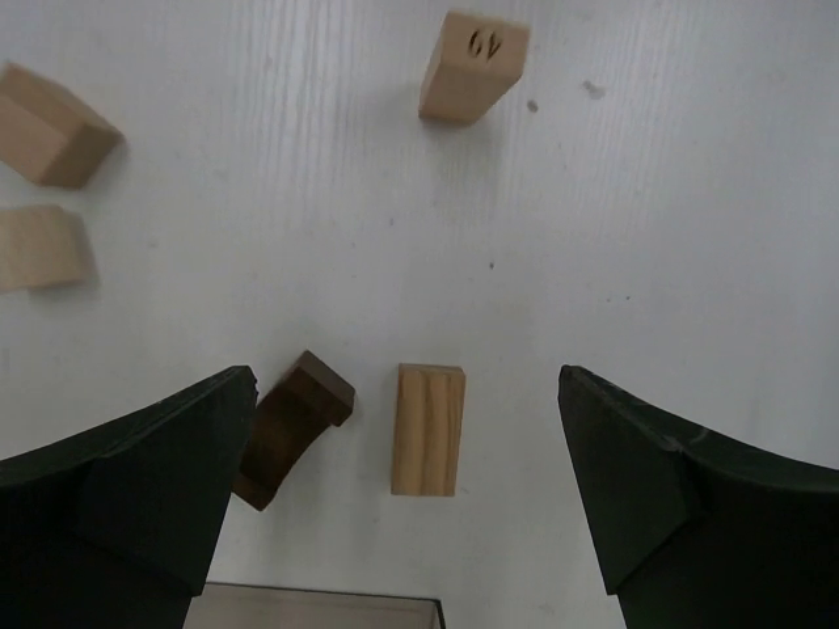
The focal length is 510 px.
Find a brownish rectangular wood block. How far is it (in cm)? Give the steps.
Position in the image: (433, 392)
Endpoints: (423, 495), (433, 366)
Apparent size = √((433 − 423)² + (495 − 366)²) = 129 px
Real size ≈ 6.0 cm
Distance = focal length × real size / apparent size = 510 × 6.0 / 129 = 23.7 cm
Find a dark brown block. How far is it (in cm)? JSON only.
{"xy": [312, 400], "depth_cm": 20.6}
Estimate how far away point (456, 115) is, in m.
0.21
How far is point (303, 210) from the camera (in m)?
0.22
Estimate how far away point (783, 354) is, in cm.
25.5
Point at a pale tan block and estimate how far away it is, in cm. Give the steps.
Position in the image: (42, 256)
Endpoints: (35, 206), (44, 286)
Apparent size = √((44 − 35)² + (286 − 206)²) = 81 px
Real size ≈ 3.1 cm
Distance = focal length × real size / apparent size = 510 × 3.1 / 81 = 19.5 cm
